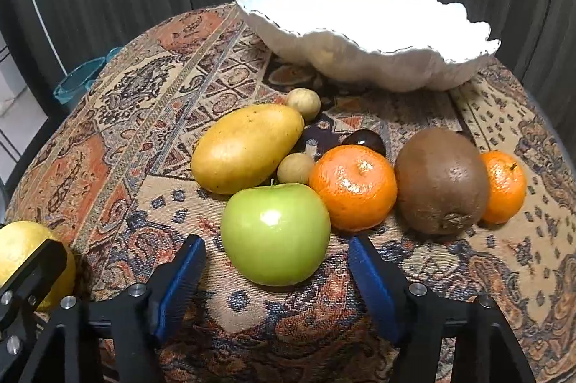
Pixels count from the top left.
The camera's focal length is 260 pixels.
**Question:** Camera's view: is leftward or rightward the way to push the kiwi so it ends up touching the mango?
**Answer:** leftward

**Question:** Which way, right or left in the image, would the kiwi be shoved if the green apple were pushed straight into it?
**Answer:** right

**Question:** To drag a selection box from the center of the green apple to the center of the mango in top-origin pixel coordinates, would the y displacement be negative or positive?
**Answer:** negative

**Question:** Which of the small tan fruit at (296,168) or the green apple would a wiper moving downward from the image's top border reach sooner?
**Answer:** the small tan fruit

